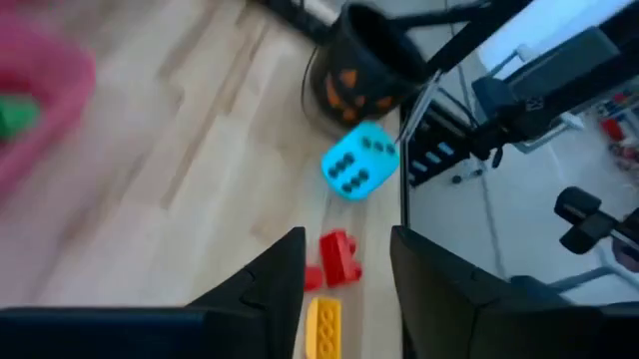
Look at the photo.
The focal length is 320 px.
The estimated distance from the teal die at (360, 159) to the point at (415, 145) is 409 mm.
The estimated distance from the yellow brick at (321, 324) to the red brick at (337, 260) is 72 mm.
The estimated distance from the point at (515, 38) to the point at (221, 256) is 4605 mm.
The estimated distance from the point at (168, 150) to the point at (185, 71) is 128 mm.
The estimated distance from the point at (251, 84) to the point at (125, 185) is 237 mm.
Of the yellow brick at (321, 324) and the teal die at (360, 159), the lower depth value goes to the yellow brick.
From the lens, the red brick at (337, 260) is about 377 mm away.
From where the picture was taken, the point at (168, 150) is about 356 mm away.
